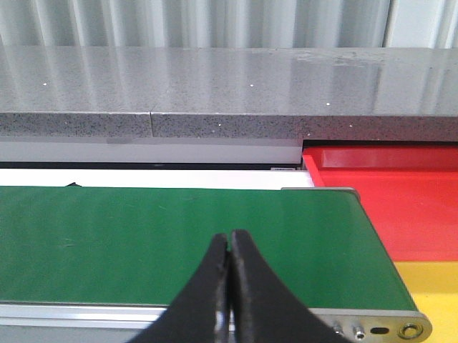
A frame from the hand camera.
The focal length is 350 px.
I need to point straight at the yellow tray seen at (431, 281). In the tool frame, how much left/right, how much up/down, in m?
Right by 0.183 metres, down by 0.145 metres

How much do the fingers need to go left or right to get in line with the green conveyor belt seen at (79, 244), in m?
Left by 0.124 metres

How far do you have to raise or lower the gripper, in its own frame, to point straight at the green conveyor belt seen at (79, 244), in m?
Down by 0.093 metres

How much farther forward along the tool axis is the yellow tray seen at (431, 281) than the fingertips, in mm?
170 millimetres

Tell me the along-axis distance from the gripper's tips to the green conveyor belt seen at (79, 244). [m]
0.148 metres

